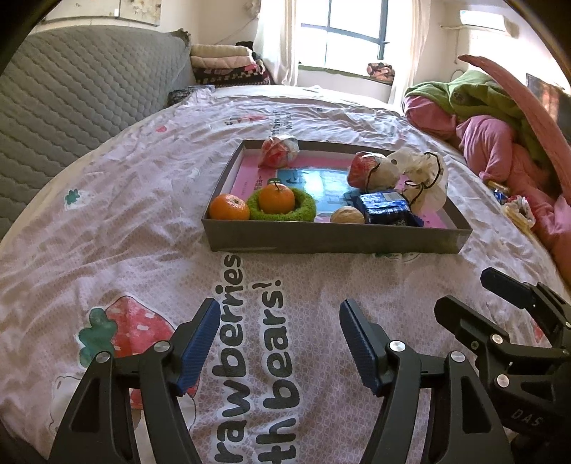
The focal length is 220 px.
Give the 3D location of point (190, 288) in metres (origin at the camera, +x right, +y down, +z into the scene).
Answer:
(-0.076, 0.036, 0.170)

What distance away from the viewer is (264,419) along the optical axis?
0.10 meters

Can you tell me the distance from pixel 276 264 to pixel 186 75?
1710 mm

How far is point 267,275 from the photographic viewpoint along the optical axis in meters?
0.19

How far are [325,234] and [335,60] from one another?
11.251ft

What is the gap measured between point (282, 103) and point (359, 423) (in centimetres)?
88.4

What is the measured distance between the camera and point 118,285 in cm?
15.1

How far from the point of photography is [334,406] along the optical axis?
10.9 cm

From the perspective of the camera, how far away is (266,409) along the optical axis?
0.354ft

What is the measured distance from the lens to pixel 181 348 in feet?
0.23

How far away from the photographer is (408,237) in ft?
0.64

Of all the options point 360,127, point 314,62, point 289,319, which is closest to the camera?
point 289,319

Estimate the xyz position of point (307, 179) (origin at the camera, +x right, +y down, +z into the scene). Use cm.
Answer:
(3.6, -9.3, 30.3)

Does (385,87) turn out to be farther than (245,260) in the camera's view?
Yes

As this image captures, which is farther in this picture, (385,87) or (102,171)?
(385,87)

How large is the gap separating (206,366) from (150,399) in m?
0.08

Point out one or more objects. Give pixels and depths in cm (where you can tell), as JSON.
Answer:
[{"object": "fuzzy green ring", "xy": [307, 209]}, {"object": "matt grey cardboard tray", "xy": [335, 237], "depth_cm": 19.7}, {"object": "bed", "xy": [143, 221], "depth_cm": 22.3}, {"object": "crinkly plastic bag", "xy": [425, 171], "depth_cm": 20.9}]

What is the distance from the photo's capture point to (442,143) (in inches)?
24.45
